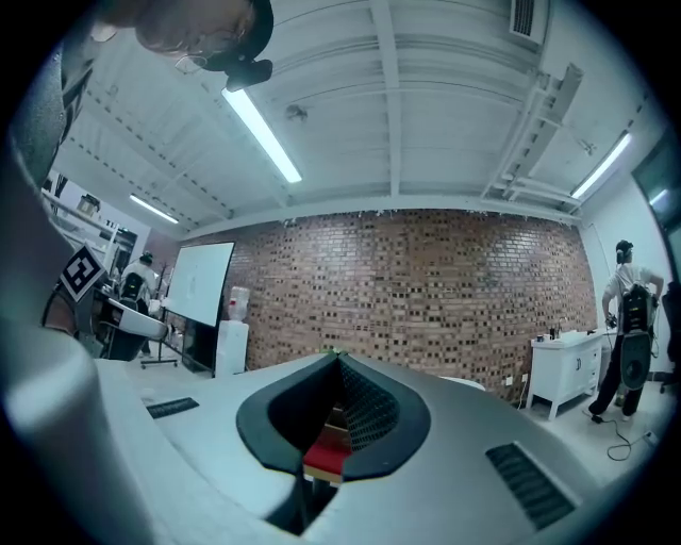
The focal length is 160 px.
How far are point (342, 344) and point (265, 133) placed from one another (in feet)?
8.691

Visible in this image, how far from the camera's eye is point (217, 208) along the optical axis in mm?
3172

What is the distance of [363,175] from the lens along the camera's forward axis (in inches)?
94.39

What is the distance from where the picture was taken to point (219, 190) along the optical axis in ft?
9.037

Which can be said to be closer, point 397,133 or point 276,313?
point 397,133

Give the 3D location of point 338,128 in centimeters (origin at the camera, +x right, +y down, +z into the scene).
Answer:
(0.7, -182.0, 165.8)

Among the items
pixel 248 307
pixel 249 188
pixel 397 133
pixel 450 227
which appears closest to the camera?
pixel 397 133

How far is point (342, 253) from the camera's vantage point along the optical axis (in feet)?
7.638

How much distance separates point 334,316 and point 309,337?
466 millimetres

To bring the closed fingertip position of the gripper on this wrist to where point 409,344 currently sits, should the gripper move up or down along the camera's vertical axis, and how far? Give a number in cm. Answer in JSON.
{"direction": "down", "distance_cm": 84.0}

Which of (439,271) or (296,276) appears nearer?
(439,271)

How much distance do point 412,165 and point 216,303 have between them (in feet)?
10.689

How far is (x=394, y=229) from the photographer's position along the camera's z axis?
2241mm

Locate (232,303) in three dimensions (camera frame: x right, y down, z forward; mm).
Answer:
(-1608, 511, 2156)

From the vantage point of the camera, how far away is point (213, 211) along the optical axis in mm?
3153

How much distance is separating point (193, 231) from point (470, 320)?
6823 millimetres

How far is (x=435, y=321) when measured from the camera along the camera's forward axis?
1.734 meters

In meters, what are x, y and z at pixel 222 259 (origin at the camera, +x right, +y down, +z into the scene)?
(-1.433, -0.139, 1.742)

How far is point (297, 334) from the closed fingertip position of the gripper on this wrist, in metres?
2.263

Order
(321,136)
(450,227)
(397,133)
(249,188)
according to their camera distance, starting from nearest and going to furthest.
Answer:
(397,133), (321,136), (450,227), (249,188)

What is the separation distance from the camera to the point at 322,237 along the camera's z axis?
249.8 cm

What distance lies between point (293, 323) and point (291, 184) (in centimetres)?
240.4

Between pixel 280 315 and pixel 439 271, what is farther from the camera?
pixel 280 315

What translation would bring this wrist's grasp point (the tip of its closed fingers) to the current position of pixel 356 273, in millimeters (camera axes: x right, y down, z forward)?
(262, -16, 2075)

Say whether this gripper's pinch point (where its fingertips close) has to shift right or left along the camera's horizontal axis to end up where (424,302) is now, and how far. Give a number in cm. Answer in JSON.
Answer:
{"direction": "right", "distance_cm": 107.4}

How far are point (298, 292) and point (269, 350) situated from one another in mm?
997

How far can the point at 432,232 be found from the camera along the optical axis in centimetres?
207.7
